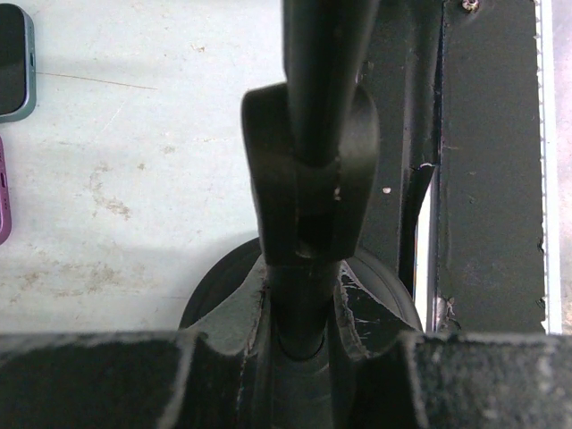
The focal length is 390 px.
Prompt: Depth comparison between the spot at (520, 212) and the spot at (178, 39): which is farther?
Response: the spot at (178, 39)

Prompt: Which is more close to camera, the spot at (397, 399) or the spot at (32, 331)?
Response: the spot at (397, 399)

Prompt: I'm wondering how far the spot at (32, 331) is from the spot at (113, 192).
Response: 3.2 inches

Prompt: In this image, is the spot at (483, 33) over 5 inches away from the camera?
Response: yes

